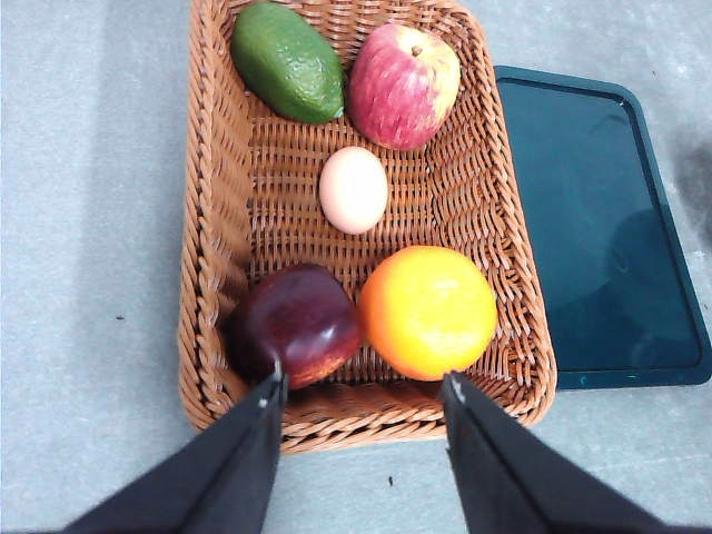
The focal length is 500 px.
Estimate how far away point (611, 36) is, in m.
0.51
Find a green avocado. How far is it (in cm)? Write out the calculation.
Pixel: (287, 61)
Edges: (258, 96), (320, 34)
Apparent size = sqrt((320 - 258)^2 + (96 - 34)^2) = 88 px
Real size ≈ 5.6 cm
Depth = focal length * real size / apparent size = 500 * 5.6 / 88 = 31.8 cm
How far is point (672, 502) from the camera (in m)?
0.35
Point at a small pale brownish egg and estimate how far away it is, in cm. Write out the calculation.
Pixel: (354, 189)
Edges: (354, 146), (354, 234)
Apparent size = 234 - 146 = 88 px
Real size ≈ 5.6 cm
Depth = focal length * real size / apparent size = 500 * 5.6 / 88 = 31.8 cm
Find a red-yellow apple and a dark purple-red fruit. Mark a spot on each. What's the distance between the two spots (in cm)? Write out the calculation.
Red-yellow apple: pixel (403, 85), depth ≈ 30.6 cm
Dark purple-red fruit: pixel (295, 323), depth ≈ 24.3 cm
Gap across the image ≈ 14.8 cm
Depth gap = 30.6 - 24.3 = 6.3 cm
Distance = sqrt(gap across the image^2 + depth gap^2) = sqrt(14.8^2 + 6.3^2) = 16.1 cm
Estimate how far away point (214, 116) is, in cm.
28.4
